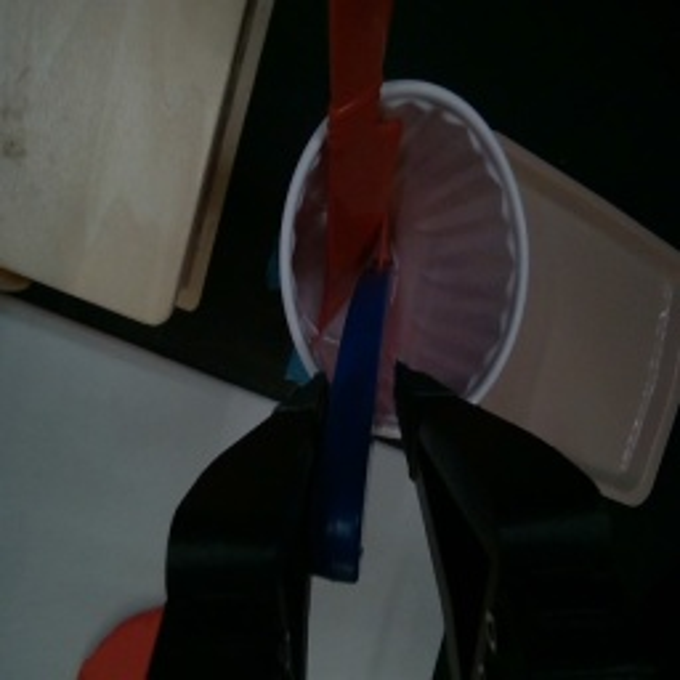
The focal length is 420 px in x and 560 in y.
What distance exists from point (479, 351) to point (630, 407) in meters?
0.22

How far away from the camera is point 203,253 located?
0.743 ft

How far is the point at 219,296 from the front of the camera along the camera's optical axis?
23.9 cm

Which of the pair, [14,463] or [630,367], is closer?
[14,463]

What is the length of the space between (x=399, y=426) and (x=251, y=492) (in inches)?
2.96

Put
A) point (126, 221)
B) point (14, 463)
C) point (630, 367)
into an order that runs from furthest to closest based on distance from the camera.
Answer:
point (630, 367), point (14, 463), point (126, 221)

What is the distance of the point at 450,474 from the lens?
94 millimetres

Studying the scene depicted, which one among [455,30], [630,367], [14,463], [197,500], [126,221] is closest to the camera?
[197,500]

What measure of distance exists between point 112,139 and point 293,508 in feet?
0.33

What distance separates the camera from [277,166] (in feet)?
0.79

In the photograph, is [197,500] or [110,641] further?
[110,641]

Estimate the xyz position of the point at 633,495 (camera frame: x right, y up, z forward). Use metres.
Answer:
(0.231, -0.086, 0.326)

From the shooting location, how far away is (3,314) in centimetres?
21.3

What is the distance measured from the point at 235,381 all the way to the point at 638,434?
0.31 metres

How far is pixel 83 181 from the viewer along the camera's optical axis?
0.12m

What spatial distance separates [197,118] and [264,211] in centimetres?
11.1

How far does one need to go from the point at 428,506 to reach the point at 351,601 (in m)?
0.19

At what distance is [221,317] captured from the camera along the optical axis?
0.789ft

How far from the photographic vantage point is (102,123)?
12.3cm

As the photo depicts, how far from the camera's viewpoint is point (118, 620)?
0.794 ft

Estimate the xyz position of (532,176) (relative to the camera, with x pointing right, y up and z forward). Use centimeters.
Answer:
(13.0, 8.8, 28.2)

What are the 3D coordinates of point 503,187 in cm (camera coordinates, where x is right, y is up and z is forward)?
(7.1, 5.3, 18.2)
